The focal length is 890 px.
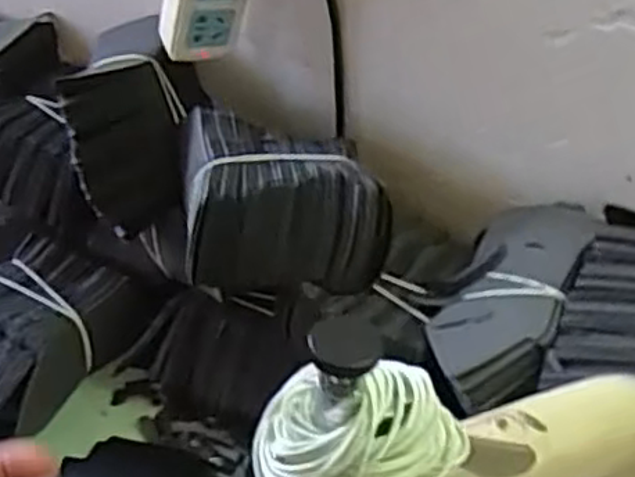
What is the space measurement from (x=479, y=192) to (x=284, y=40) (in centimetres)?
18.3

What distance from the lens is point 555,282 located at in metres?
0.551

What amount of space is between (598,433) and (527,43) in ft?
0.870

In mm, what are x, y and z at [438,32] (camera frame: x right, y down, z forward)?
(80, -137, 594)

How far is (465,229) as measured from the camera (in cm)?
69.3

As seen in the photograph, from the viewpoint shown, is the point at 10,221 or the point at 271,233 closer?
the point at 271,233

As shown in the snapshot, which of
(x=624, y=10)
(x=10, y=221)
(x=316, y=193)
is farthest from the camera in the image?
(x=10, y=221)

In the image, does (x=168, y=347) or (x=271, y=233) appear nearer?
(x=271, y=233)

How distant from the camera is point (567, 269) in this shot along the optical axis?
55.3cm

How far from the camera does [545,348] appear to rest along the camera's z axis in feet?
1.693

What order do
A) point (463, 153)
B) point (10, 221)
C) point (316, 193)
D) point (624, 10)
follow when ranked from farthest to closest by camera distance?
point (10, 221), point (463, 153), point (316, 193), point (624, 10)

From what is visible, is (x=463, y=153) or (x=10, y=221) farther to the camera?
(x=10, y=221)

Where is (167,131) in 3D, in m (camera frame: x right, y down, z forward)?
(-0.116, -0.083, 0.681)

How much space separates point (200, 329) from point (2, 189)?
0.236m

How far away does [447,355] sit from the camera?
1.745 feet

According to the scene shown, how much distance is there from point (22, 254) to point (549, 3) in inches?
18.12

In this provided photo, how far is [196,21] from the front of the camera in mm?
631

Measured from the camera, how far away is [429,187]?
686 millimetres

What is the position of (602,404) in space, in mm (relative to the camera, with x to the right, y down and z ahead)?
(129, 75, 414)

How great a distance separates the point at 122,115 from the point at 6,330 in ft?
0.623

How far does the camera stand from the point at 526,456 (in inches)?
13.90

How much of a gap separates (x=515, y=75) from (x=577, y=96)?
4.3 centimetres

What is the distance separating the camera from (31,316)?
692mm
